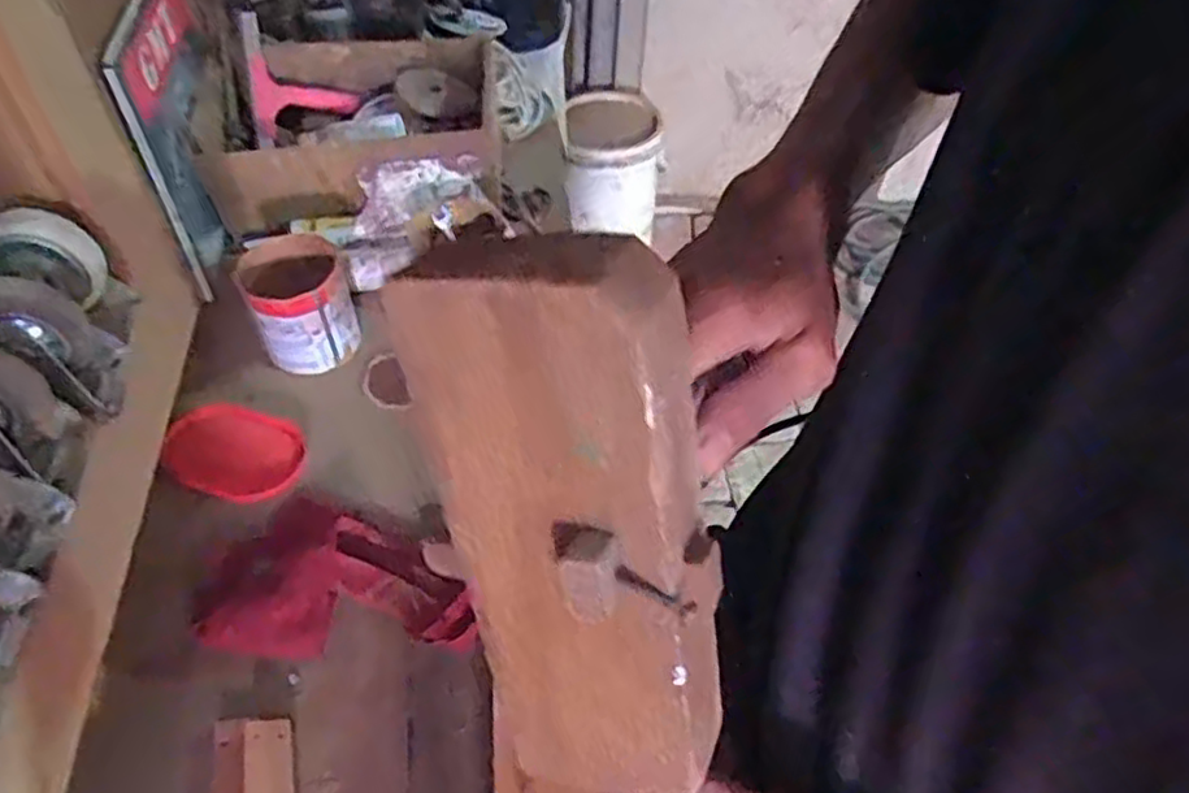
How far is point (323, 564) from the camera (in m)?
0.698
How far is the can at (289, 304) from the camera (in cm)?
88.7
